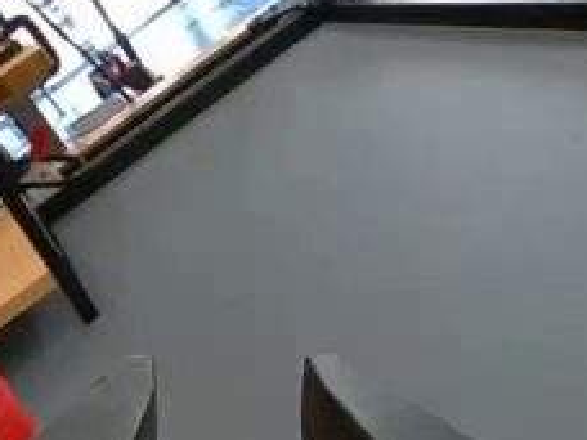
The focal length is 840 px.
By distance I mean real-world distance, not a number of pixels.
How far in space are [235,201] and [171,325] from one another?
0.342 feet

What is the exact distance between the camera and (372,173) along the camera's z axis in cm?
45.2

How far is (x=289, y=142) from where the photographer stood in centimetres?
52.8

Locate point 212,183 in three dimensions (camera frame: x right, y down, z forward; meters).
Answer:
(-0.052, -0.022, 0.532)

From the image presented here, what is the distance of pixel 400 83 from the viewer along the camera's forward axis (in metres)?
0.522

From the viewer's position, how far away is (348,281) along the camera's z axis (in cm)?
38.6

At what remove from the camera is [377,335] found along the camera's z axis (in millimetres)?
349

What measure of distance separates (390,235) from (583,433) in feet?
0.490

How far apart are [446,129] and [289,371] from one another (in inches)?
6.69

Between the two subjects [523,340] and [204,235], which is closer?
[523,340]

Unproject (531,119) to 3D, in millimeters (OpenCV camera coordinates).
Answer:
(113, -48, 429)

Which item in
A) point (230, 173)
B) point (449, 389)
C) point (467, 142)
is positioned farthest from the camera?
point (230, 173)

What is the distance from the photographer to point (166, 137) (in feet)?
2.159

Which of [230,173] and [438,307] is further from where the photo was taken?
[230,173]

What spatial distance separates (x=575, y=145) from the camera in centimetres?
39.6

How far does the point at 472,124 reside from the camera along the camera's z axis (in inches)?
17.69

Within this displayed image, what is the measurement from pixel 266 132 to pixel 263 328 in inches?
7.91

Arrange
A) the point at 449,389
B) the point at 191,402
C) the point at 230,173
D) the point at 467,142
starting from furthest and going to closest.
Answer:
the point at 230,173
the point at 467,142
the point at 191,402
the point at 449,389

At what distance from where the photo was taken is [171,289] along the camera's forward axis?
0.450m

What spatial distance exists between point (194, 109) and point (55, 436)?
598 millimetres

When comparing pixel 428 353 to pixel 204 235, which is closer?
pixel 428 353

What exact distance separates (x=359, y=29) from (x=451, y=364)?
0.368m

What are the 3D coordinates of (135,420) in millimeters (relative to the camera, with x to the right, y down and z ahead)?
(-16, 20, 82)
